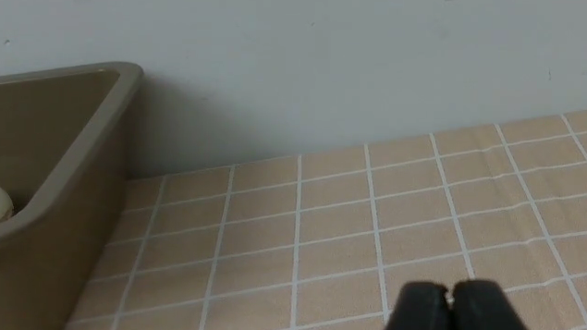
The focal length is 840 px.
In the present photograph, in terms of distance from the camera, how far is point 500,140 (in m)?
0.565

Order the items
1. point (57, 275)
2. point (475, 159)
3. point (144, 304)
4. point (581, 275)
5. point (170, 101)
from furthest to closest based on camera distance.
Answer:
1. point (170, 101)
2. point (475, 159)
3. point (144, 304)
4. point (57, 275)
5. point (581, 275)

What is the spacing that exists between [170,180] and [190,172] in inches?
0.62

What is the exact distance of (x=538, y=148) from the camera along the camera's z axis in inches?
21.52

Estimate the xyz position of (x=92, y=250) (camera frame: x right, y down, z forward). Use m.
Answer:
(-0.114, 0.049, 0.512)

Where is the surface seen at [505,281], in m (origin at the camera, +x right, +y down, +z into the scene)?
(0.110, 0.061, 0.429)

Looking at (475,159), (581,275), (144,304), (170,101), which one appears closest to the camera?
(581,275)

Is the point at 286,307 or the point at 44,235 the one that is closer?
the point at 44,235

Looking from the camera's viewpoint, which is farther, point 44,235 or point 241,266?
point 241,266

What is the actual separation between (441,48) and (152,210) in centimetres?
22.3

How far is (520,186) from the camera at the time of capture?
1.672ft

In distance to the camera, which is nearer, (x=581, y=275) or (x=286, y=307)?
(x=581, y=275)

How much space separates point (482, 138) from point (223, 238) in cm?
19.2

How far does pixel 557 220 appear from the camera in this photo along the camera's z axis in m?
0.467

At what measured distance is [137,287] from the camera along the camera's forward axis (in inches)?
19.61

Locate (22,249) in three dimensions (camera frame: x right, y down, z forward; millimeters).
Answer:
(-120, 37, 405)

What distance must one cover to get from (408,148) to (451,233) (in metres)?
0.118

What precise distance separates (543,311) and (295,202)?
0.196m

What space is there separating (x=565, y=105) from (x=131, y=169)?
0.318 m

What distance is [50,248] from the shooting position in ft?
1.424

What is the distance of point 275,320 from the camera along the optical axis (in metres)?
0.443

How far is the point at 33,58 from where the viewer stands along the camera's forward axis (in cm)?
59.8

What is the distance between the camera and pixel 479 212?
0.493 meters
